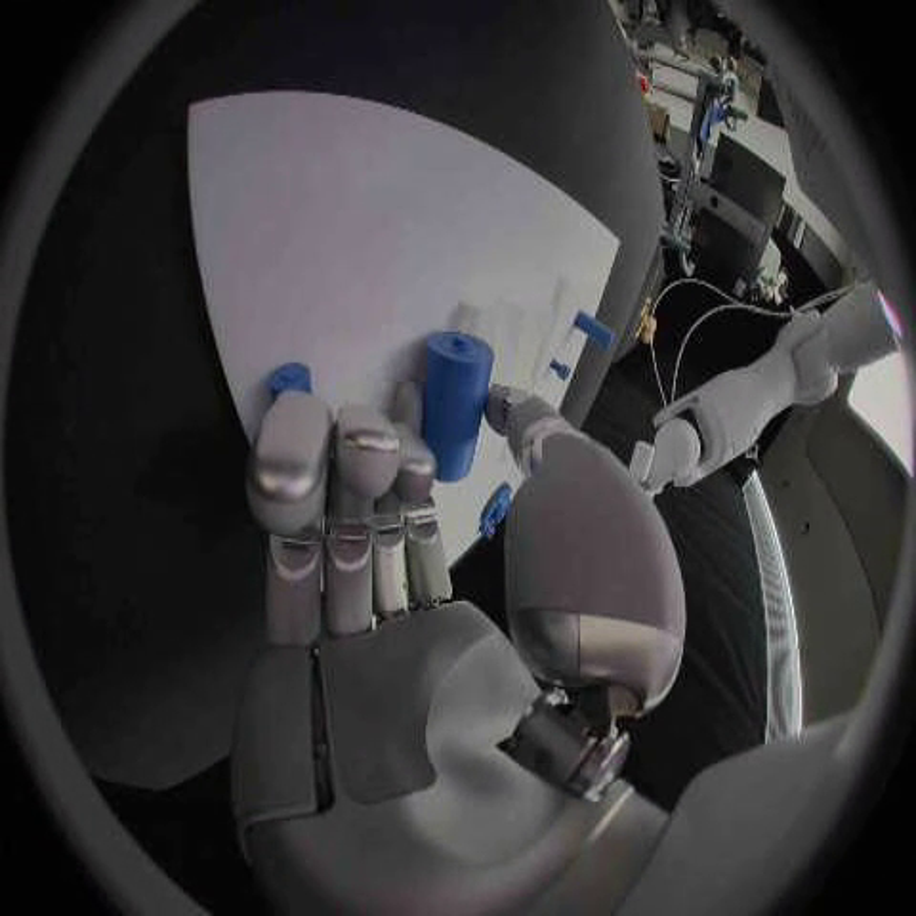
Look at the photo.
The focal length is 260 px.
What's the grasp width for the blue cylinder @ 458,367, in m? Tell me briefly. The span of the blue cylinder @ 458,367 from edge to edge is 0.030 m.
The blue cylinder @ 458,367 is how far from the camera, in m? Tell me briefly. Looking through the camera, the blue cylinder @ 458,367 is about 0.113 m away.
